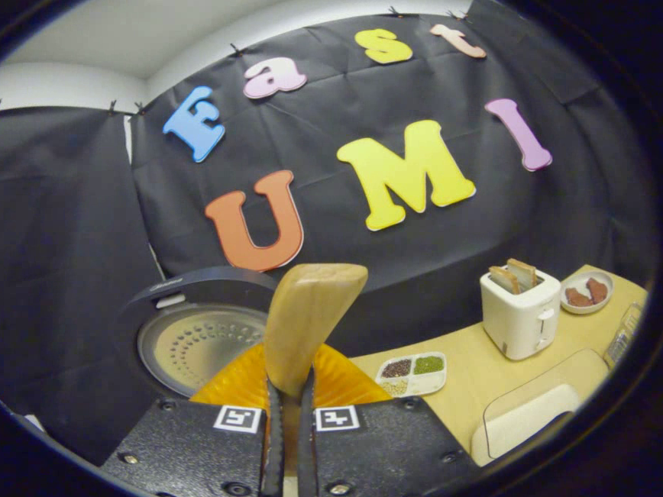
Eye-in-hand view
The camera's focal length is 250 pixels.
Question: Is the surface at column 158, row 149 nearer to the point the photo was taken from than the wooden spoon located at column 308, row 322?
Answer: No.

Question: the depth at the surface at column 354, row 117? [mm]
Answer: Roughly 679 mm.

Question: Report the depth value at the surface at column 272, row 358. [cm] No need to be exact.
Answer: Roughly 9 cm.

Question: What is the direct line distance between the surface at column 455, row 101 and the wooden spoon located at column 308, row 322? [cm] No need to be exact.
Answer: Roughly 92 cm.

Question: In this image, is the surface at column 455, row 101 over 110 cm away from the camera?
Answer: No.

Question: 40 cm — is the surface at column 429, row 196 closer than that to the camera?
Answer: No.

